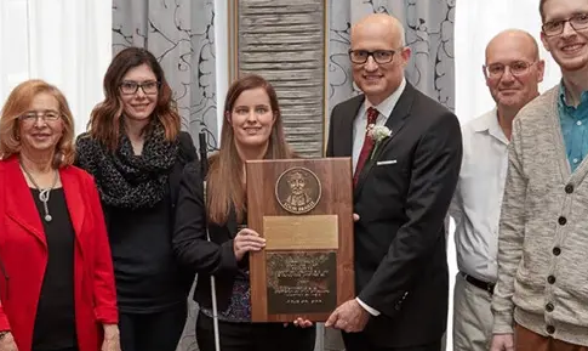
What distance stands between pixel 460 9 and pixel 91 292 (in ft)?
6.21

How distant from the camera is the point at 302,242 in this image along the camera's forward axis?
207cm

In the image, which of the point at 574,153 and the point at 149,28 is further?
the point at 149,28

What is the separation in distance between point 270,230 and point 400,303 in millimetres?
456

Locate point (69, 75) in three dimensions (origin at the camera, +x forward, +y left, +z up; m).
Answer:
(3.40, 1.08, 0.48)

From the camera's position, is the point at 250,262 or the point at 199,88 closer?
the point at 250,262

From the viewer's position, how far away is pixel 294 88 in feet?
10.2

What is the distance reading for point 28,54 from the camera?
11.4 feet

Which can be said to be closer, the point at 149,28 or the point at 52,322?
the point at 52,322

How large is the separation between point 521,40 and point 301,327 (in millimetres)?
1170

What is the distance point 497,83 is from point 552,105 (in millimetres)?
498

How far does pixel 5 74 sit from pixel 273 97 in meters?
1.89

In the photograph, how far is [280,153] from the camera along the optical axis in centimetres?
224

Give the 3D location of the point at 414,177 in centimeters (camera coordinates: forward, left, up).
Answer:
(206, -36, -1)

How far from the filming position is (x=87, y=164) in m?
2.28

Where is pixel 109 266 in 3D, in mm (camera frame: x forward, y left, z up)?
(2190, 580, -288)

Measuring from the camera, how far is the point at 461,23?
294 cm

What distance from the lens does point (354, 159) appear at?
7.35 feet

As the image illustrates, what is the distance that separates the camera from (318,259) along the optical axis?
2.07 metres

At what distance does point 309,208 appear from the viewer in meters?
2.06

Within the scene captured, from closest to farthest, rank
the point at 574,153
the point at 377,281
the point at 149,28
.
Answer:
the point at 574,153 → the point at 377,281 → the point at 149,28

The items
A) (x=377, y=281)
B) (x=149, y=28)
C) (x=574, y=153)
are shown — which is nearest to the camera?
(x=574, y=153)

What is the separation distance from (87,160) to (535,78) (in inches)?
58.8
